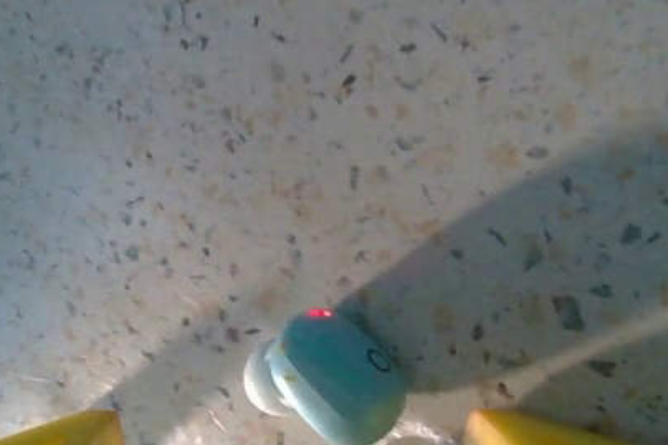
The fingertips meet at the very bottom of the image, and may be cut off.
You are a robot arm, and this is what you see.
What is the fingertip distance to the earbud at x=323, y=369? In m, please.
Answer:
0.012 m
